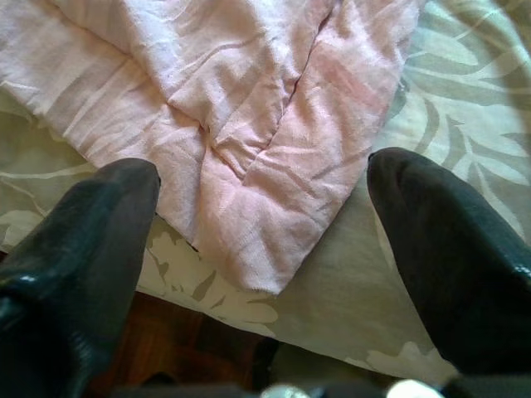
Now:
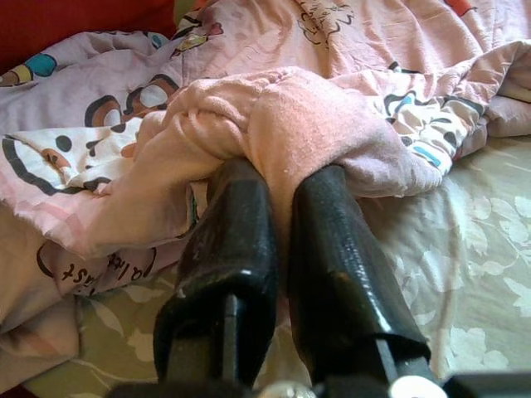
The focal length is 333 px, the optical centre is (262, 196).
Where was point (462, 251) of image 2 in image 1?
out of view
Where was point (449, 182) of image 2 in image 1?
out of view
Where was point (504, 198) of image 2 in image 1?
out of view
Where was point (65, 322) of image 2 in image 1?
out of view
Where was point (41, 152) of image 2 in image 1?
out of view
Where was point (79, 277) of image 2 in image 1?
out of view
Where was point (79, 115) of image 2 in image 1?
out of view
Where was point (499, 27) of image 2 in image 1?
out of view
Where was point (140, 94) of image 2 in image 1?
out of view
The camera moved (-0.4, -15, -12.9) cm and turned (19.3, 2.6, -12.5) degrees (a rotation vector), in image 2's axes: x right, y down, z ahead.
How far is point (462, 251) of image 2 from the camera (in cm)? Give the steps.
In image 1: out of view, so can't triangulate
Estimated depth ≈ 36.6 cm
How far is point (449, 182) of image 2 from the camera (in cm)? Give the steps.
In image 1: out of view, so can't triangulate
Estimated depth ≈ 41.7 cm
